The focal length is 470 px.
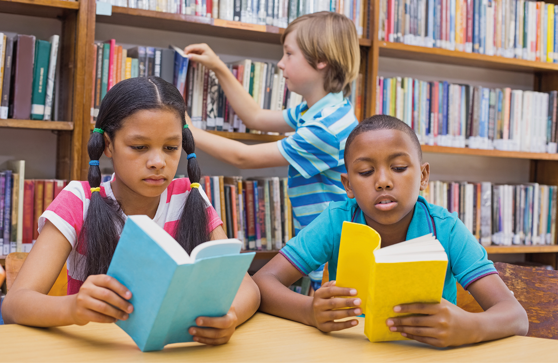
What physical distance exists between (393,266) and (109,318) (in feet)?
1.31

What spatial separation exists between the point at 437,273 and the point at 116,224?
26.9 inches

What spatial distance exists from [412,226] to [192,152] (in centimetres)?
55

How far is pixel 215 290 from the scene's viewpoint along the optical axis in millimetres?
635

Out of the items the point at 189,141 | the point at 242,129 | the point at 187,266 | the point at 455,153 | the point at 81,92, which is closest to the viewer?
the point at 187,266

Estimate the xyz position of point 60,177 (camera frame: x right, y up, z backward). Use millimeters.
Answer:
(-867, 16, -1865)

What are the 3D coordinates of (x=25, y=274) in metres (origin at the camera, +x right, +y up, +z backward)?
(-0.45, -0.17, -0.84)

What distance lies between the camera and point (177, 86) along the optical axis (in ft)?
6.18

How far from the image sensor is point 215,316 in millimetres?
686

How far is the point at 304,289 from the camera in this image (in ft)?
6.35

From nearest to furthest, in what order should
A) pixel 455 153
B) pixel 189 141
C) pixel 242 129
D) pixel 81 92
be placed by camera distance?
pixel 189 141, pixel 81 92, pixel 242 129, pixel 455 153

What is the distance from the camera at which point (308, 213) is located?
66.2 inches

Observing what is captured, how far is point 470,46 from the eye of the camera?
235 centimetres

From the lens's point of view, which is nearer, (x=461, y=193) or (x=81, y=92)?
(x=81, y=92)

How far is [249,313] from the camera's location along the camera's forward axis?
870 mm

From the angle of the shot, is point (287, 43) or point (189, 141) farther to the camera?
point (287, 43)

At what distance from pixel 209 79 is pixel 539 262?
2.11 m

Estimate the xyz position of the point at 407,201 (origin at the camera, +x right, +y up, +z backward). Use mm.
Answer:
(275, -43, -1004)

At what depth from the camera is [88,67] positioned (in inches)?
67.1

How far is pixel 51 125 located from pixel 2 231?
418 mm

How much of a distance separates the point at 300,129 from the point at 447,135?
42.3 inches

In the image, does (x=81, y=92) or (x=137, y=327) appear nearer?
(x=137, y=327)

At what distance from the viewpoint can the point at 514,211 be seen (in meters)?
2.48
